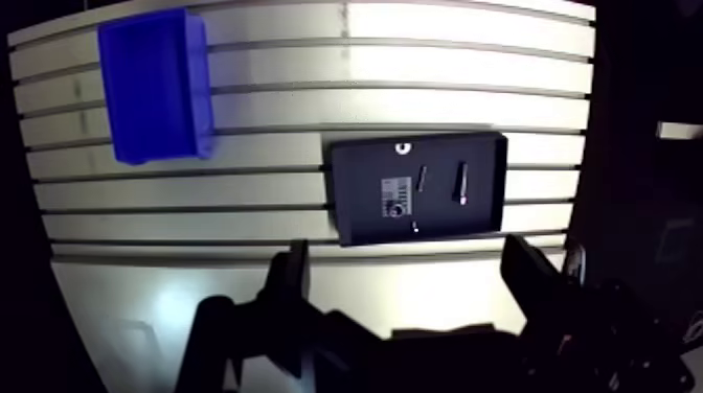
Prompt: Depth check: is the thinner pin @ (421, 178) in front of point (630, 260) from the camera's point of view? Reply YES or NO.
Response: YES.

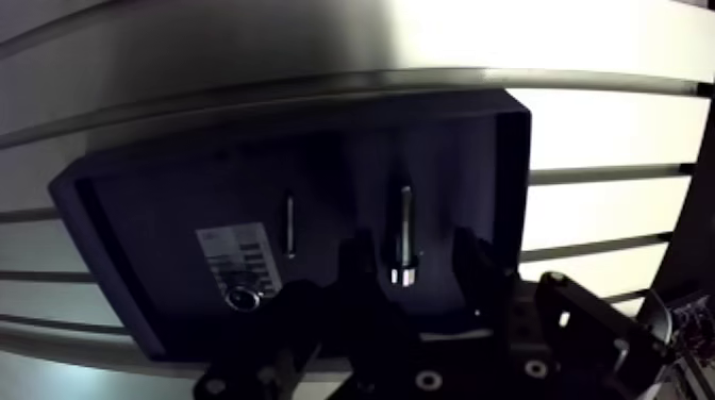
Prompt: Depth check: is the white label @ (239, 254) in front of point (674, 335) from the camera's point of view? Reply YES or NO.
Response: YES.

